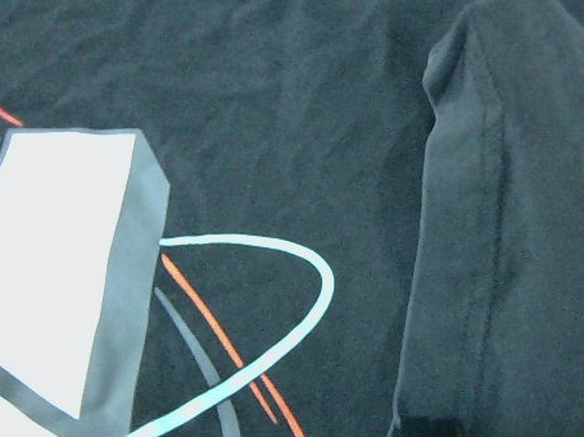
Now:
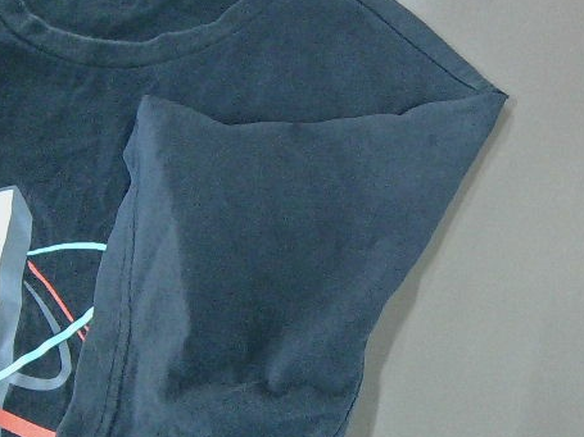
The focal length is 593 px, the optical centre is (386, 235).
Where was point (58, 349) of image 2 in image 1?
[216, 413]
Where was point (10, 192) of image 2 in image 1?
[131, 139]
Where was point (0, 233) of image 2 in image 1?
[111, 202]
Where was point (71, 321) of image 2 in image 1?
[239, 365]
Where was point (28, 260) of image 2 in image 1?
[163, 254]
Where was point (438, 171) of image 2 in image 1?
out of view
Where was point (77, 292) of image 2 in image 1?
[250, 318]
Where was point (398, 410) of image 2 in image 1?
out of view
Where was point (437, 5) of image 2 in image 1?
out of view
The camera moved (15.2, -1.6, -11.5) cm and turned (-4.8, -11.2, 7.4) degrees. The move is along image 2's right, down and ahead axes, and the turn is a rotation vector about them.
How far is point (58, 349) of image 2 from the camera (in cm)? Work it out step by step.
Same point in image 1: (216, 413)
Lens distortion: small
Corrected for the turn = (216, 413) rotated by (4.8, 11.2, -7.4) degrees = (358, 367)
Shift in x = 358 − 58 = 300 px
Pixels from centre = 358 − 386 = -28 px
Depth = (focal length × move right − pixels from centre × move ahead) / shift = (593 × 15.2 − (-28) × (-11.5)) / 300 = (9013.6 − 322) / 300 = 8691.6 / 300 = 29.0 cm
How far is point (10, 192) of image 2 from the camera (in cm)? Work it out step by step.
Same point in image 1: (131, 139)
Lens distortion: small
Corrected for the turn = (131, 139) rotated by (4.8, 11.2, -7.4) degrees = (244, 120)
Shift in x = 244 − 10 = 234 px
Pixels from centre = 244 − 386 = -142 px
Depth = (focal length × move right − pixels from centre × move ahead) / shift = (593 × 15.2 − (-142) × (-11.5)) / 234 = (9013.6 − 1633) / 234 = 7380.6 / 234 = 31.5 cm
